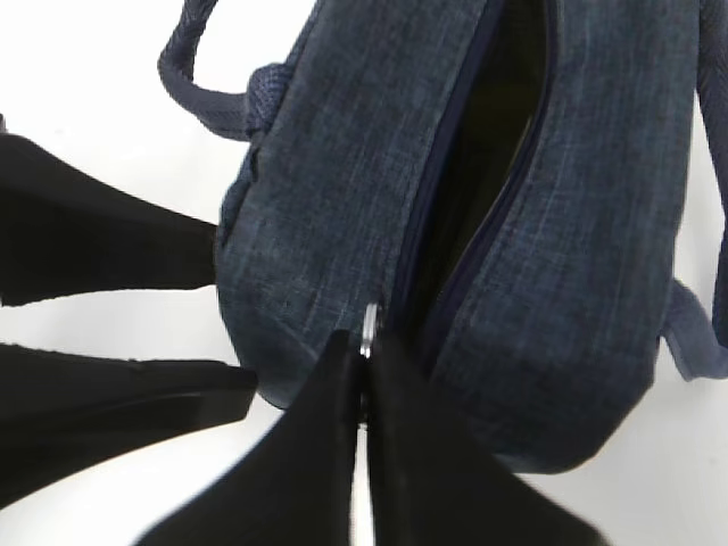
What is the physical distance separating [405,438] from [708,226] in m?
0.32

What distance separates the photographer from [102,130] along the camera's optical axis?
407 millimetres

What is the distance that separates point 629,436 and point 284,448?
0.28m

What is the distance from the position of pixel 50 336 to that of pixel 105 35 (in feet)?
0.75

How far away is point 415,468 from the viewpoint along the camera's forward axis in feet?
0.23

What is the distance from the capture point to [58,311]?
14.68 inches

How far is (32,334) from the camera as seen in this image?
370 millimetres

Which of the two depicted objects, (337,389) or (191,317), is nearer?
(337,389)

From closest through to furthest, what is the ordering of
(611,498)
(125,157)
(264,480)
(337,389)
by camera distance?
(264,480)
(337,389)
(611,498)
(125,157)

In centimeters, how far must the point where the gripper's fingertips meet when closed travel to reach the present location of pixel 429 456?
4.9

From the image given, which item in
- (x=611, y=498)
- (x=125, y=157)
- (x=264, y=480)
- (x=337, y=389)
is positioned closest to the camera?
(x=264, y=480)

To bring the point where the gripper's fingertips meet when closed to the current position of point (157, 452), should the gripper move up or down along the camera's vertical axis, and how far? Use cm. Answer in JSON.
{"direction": "down", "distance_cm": 9.5}

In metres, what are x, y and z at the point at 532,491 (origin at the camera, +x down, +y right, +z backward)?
(0.028, 0.020, -0.066)

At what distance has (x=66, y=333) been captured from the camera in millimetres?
367

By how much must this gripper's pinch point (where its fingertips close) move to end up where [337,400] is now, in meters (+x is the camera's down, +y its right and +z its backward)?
(-0.002, -0.003, 0.033)

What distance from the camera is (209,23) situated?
1.390 ft

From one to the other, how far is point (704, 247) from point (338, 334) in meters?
0.29

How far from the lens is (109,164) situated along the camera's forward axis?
39.8 centimetres

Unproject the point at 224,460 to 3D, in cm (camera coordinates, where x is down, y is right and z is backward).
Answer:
(12.3, -8.4, -33.1)

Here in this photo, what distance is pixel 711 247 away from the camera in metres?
0.33

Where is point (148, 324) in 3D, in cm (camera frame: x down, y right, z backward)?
(4.7, -14.1, -36.2)

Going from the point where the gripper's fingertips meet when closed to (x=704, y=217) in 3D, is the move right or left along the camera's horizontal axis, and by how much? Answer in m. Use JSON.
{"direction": "right", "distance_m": 0.199}

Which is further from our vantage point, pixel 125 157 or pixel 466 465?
pixel 125 157

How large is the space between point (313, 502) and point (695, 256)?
1.075 feet

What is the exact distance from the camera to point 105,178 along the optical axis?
0.40 m

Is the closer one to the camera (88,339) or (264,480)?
(264,480)

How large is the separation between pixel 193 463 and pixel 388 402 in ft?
0.94
